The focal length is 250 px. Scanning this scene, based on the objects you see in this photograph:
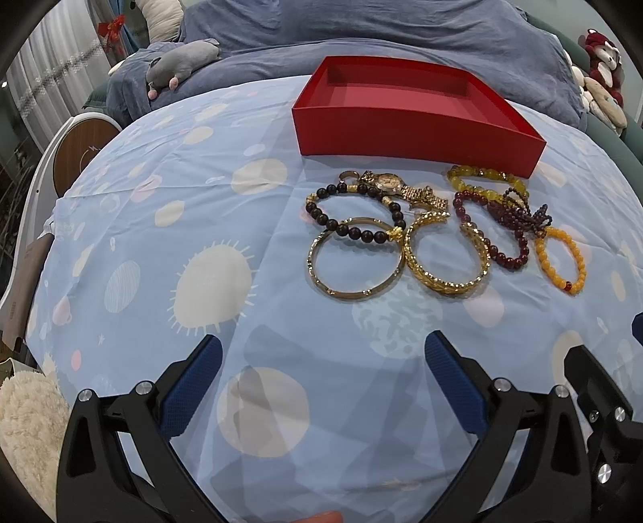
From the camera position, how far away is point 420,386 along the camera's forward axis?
107 millimetres

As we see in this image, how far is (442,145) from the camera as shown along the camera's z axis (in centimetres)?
18.0

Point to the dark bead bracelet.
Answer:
[354,213]

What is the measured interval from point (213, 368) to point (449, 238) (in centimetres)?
16.0

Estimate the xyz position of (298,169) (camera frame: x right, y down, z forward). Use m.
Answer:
(-0.020, -0.079, 0.204)

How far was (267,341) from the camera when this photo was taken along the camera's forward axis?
12.8cm

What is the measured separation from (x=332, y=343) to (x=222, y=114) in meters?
0.362

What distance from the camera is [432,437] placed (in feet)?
0.299

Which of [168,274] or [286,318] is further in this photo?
[168,274]

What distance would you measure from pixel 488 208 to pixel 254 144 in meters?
0.235

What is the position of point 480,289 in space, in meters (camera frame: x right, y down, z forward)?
(0.099, 0.017, 0.130)

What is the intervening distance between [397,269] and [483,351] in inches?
2.86

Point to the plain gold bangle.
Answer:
[356, 258]

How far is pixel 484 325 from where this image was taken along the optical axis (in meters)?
0.118

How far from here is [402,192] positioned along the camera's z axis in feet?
0.570

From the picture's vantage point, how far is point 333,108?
0.556 ft

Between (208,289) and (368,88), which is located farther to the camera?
(368,88)

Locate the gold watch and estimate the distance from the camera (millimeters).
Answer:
[396,187], 175 millimeters

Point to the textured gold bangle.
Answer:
(448, 258)

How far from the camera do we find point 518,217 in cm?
14.6

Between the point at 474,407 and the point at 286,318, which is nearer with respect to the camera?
the point at 474,407
